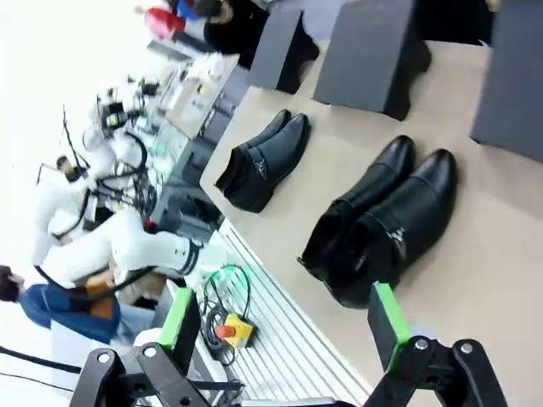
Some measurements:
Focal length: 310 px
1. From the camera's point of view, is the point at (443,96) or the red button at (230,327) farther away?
The red button at (230,327) sits farther back.
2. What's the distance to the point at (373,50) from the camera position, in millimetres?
Maybe 509 mm.
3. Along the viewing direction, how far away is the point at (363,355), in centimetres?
42.4 cm, roughly.
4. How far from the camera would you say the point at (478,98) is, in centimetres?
Approximately 41.0 cm.
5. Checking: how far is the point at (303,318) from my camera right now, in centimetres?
Somewhere near 72.2 cm.
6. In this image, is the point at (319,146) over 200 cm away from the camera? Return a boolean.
False
